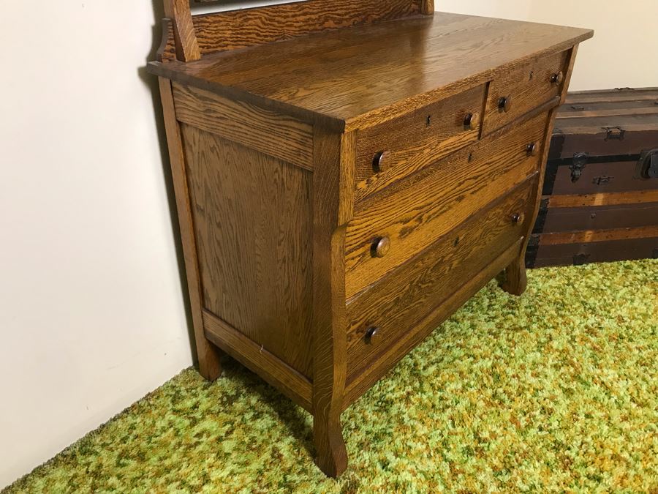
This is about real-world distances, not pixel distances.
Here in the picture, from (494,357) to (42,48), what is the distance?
1523 mm

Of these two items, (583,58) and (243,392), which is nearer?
(243,392)

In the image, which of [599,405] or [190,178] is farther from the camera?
[599,405]

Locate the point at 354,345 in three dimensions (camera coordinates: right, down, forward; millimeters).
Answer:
(62, 234, 1276)

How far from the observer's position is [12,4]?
103 cm

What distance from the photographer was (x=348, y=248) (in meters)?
1.12

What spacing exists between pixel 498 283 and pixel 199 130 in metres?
1.38

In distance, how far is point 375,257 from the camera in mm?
1204

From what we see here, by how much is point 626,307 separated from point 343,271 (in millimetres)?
1415

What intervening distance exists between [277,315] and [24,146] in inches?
26.2

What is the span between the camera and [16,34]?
1.05 metres

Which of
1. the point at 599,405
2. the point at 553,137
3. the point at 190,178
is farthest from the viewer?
the point at 553,137

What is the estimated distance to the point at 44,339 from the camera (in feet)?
4.24

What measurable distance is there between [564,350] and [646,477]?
0.48 m

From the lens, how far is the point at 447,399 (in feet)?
5.28

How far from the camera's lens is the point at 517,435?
1.50m

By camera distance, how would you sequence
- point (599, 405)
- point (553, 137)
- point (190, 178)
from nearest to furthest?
point (190, 178) < point (599, 405) < point (553, 137)

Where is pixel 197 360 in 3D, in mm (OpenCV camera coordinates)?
(-421, 364, 1726)

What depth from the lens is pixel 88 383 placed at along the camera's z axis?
4.71 ft

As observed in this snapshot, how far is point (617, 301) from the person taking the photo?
80.4 inches

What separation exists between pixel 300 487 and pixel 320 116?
3.08ft

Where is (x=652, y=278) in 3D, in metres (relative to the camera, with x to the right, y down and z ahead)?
(1.31, 0.13, 2.18)

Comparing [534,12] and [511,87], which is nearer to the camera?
[511,87]
